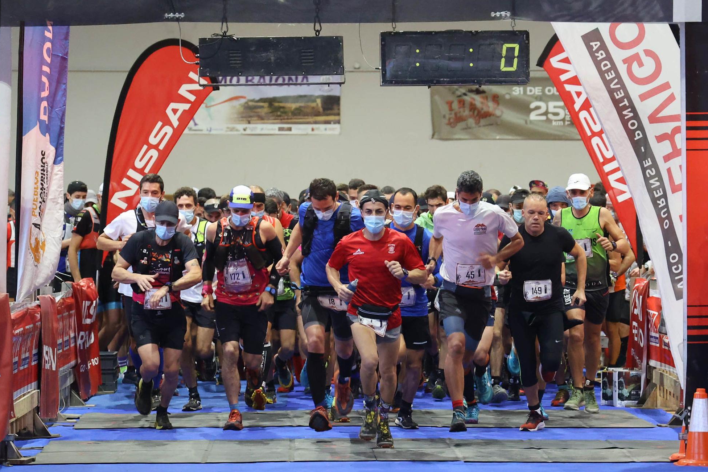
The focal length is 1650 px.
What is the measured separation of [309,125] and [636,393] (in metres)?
18.9

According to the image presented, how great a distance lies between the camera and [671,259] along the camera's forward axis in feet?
44.0

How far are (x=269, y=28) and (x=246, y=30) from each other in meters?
0.55

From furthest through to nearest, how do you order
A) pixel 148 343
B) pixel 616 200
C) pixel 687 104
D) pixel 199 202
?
pixel 199 202, pixel 616 200, pixel 148 343, pixel 687 104

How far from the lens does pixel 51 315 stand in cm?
1525

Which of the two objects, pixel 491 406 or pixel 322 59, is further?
pixel 491 406

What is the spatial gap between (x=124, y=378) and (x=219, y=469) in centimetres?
900

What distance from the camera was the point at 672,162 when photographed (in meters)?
13.5

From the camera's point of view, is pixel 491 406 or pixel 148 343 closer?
pixel 148 343

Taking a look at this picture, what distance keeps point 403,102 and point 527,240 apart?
69.1 feet

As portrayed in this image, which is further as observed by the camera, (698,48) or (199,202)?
(199,202)

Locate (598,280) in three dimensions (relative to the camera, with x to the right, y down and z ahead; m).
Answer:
(2.68, 0.49, 18.10)

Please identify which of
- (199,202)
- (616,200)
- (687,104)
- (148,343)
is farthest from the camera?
(199,202)

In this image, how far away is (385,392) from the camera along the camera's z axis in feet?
46.5

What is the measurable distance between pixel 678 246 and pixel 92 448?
5.11 m

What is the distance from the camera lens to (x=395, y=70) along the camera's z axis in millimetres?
13445

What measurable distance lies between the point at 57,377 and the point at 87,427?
567 mm

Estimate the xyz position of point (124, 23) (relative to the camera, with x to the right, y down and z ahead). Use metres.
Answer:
(-1.77, -1.64, 12.69)

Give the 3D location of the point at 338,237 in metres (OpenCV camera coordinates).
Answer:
(-0.14, 0.01, 15.19)

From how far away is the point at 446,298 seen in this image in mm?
15126

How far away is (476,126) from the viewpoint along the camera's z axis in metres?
36.3

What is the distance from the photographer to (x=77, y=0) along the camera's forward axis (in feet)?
41.6

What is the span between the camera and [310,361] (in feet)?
49.5
